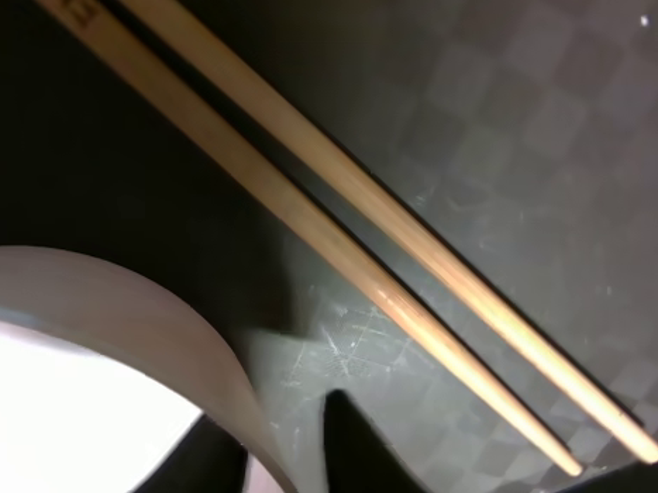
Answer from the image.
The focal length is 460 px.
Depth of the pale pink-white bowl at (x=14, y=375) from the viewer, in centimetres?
Around 10.0 cm.
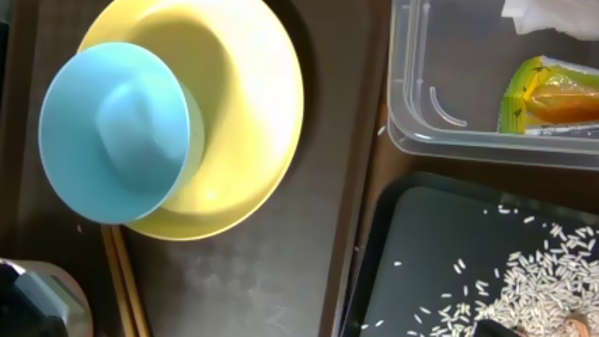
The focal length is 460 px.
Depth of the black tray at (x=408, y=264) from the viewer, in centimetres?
Around 29.4 cm.
